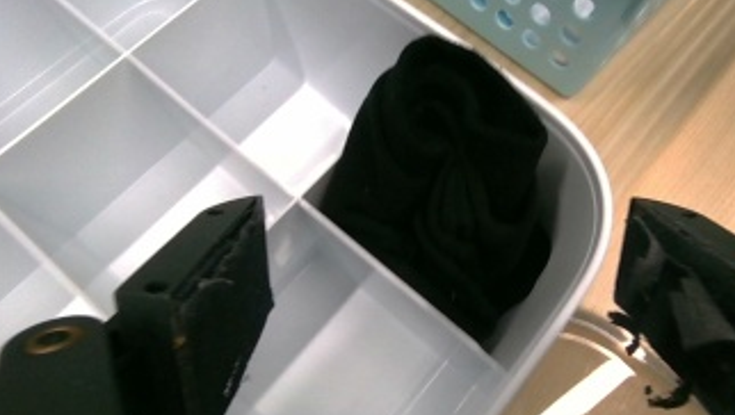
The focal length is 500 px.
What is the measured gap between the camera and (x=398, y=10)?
0.512 ft

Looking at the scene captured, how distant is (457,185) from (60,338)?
0.333 ft

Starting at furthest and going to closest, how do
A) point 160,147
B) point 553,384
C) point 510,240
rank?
point 160,147
point 553,384
point 510,240

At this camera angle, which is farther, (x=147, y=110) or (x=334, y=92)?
(x=334, y=92)

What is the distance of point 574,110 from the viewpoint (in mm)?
226

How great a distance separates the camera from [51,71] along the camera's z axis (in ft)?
0.782

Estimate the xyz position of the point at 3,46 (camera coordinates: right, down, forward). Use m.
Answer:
(-0.149, -0.066, 0.220)

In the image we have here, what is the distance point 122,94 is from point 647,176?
215 mm

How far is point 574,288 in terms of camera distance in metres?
0.120

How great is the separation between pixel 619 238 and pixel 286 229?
0.140 metres

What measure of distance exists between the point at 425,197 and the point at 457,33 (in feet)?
0.430

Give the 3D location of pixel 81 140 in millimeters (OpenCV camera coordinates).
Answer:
(-100, -23, 184)

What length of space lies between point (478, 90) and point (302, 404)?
0.128 meters

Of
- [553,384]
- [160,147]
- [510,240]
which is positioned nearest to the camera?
[510,240]

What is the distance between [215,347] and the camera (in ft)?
0.258

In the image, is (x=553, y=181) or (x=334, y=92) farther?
(x=334, y=92)

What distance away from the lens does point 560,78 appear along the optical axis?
8.65 inches

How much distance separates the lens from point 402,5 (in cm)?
15.4

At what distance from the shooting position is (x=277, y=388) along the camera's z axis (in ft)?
0.611

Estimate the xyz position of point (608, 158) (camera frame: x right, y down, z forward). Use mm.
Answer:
(109, -22, 216)

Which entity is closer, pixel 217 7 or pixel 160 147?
pixel 217 7

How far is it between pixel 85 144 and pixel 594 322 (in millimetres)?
203

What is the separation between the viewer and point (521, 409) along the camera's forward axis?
180 mm
